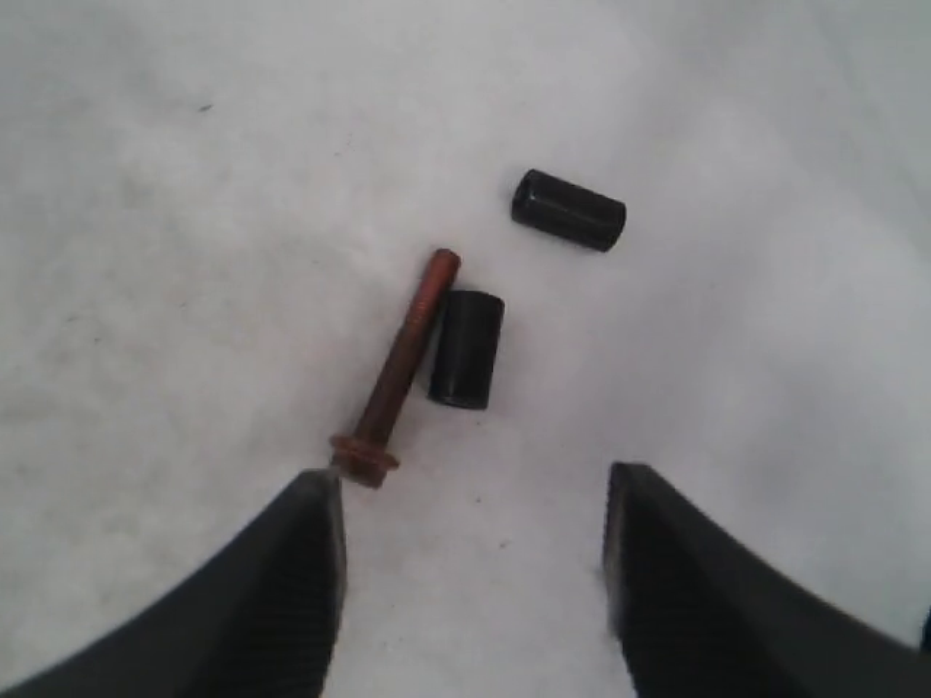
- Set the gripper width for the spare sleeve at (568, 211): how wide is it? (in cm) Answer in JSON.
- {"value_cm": 1.5}
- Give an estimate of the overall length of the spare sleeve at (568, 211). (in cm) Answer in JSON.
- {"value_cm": 3.5}
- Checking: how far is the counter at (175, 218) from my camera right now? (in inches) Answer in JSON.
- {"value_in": 7.2}
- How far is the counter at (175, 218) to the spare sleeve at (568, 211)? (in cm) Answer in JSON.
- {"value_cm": 10.5}
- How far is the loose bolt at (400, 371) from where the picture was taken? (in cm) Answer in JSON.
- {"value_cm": 19.4}
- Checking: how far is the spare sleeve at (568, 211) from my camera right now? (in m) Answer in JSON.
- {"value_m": 0.205}
